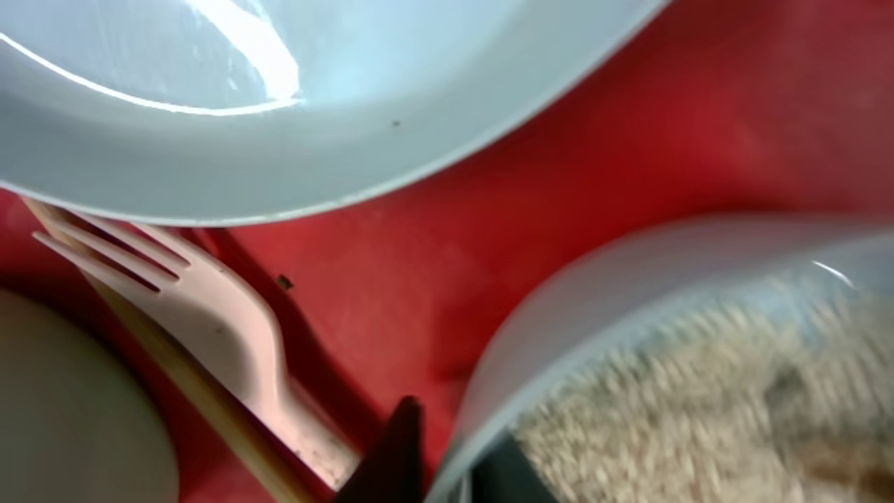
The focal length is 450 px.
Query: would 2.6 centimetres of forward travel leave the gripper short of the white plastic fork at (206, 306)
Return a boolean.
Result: false
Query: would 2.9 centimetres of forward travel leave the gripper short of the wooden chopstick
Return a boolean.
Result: false
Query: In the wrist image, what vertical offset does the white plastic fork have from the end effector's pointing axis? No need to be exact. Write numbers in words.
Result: up: two centimetres
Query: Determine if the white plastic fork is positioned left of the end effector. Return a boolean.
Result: true
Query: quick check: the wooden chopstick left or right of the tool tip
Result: left
